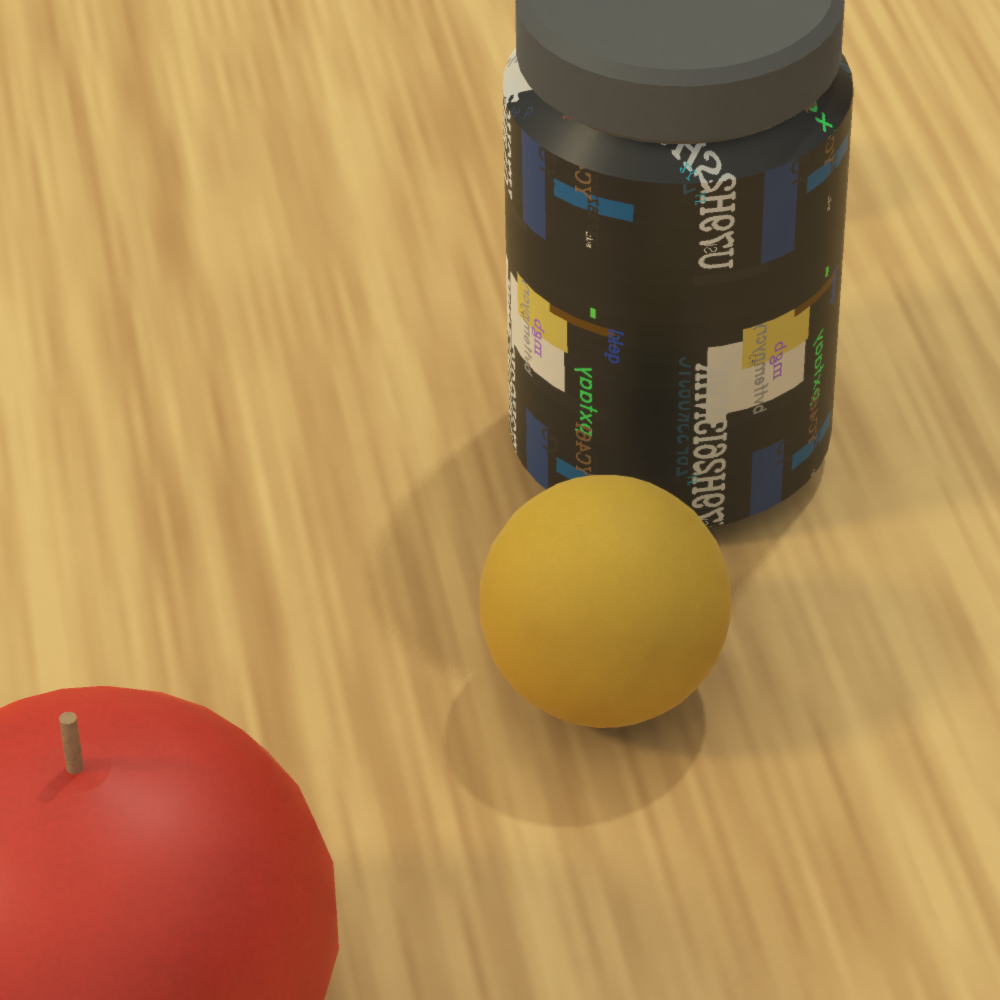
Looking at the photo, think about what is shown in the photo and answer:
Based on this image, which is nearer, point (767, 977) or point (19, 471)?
point (767, 977)

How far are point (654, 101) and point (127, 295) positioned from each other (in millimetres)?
163

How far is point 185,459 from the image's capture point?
62.6 centimetres

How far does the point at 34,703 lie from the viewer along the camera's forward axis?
48.7cm

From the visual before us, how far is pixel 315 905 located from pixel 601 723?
90 mm

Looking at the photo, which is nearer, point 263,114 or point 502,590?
point 502,590

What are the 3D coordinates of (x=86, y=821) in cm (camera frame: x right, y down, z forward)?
(-5.9, 4.6, 46.4)

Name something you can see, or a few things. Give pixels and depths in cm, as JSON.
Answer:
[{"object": "jar", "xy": [676, 243], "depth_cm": 55.7}]

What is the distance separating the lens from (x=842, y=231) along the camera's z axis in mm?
583

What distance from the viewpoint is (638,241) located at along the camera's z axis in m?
0.558

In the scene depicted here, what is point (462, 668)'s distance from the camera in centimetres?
58.1

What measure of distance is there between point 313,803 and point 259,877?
0.287 feet

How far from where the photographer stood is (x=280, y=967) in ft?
1.544

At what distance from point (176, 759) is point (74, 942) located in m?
0.032

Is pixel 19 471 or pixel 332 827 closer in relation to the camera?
pixel 332 827

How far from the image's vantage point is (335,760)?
0.564m

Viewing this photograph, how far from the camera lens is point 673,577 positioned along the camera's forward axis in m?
0.543

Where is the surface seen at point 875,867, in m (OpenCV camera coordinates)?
(0.063, 0.061, 0.543)
